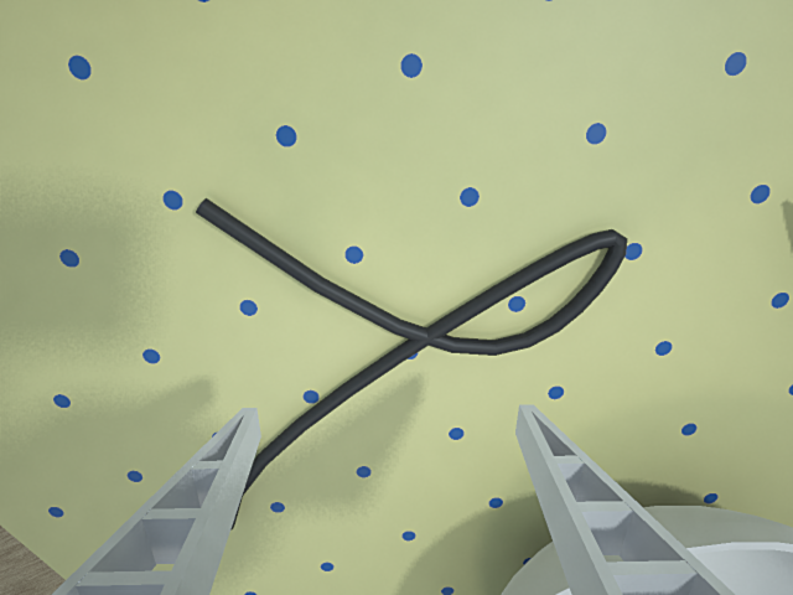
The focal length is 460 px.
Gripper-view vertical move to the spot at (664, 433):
down
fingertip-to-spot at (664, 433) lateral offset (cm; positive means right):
+10.3
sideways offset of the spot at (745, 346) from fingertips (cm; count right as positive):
+12.3
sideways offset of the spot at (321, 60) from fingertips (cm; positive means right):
-1.7
